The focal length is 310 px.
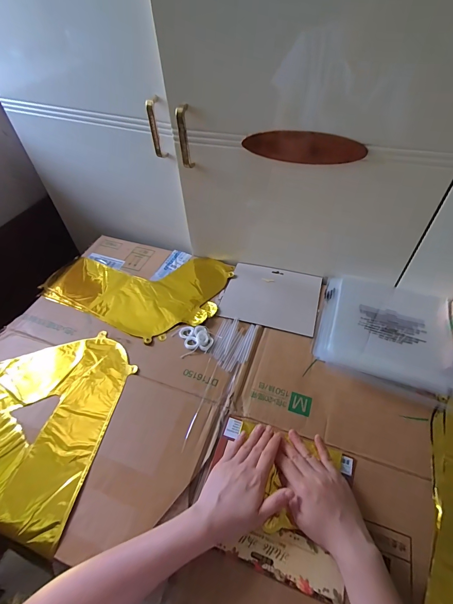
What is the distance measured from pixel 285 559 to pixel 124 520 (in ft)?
0.710

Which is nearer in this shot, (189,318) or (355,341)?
(355,341)

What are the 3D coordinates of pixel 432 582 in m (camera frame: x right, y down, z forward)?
(0.243, 0.330, 0.363)

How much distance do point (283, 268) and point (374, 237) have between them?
199 millimetres

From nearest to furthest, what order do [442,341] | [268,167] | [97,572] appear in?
[97,572] → [442,341] → [268,167]

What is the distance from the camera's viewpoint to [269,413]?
496mm

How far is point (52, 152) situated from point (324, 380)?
962 millimetres

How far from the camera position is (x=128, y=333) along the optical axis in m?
0.607

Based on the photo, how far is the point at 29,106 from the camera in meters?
0.816

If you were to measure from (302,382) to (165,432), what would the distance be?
0.792 ft

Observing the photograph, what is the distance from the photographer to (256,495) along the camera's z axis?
39.1 cm

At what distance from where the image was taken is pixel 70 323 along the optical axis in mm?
638

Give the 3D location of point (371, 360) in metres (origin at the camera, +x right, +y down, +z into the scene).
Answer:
(0.253, 0.103, 0.538)

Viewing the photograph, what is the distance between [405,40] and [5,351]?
1.295m

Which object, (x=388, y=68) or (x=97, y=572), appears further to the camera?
(x=388, y=68)

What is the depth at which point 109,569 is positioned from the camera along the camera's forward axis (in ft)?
1.104

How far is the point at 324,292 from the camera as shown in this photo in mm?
652

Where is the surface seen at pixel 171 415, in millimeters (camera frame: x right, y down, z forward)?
(-89, 184, 499)

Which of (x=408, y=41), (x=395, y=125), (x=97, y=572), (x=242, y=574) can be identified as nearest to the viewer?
(x=97, y=572)

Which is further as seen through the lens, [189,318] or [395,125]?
[395,125]

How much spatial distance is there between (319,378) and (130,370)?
1.089 ft

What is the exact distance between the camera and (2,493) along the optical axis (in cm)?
44.4

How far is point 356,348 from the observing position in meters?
0.553
